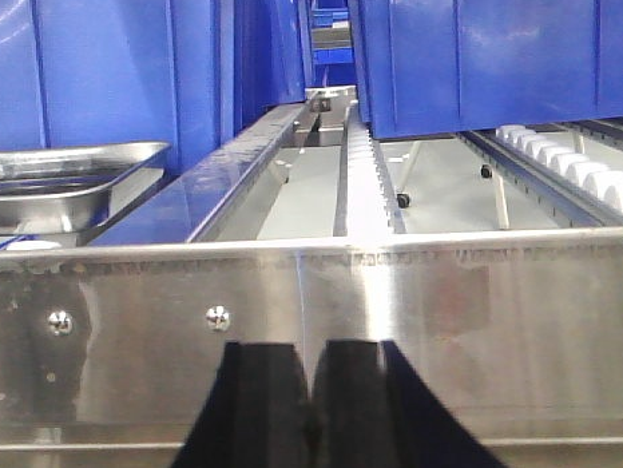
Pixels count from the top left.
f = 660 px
What's the distance from my viewpoint to pixel (547, 56) in cm? Roughly is fine. Just the number.
64
What's the distance from my viewpoint to pixel (456, 90) in cm? Roughly is fine. Just the number.
69
What's the distance from my viewpoint to pixel (16, 369) in cm? Roughly is fine. Just the number.
24
What's the distance from my viewpoint to pixel (96, 317) in cm? Roughly is fine. Just the number.
24
What's the distance from my viewpoint to pixel (492, 237) in cm? Roughly is fine. Just the number.
23
What's the distance from my viewpoint to pixel (31, 453) in cm? Roughly is fine. Just the number.
25
Could you work out the distance between pixel (31, 453) and pixel (138, 227) in cm? Roughly is fine. Just the number.
10
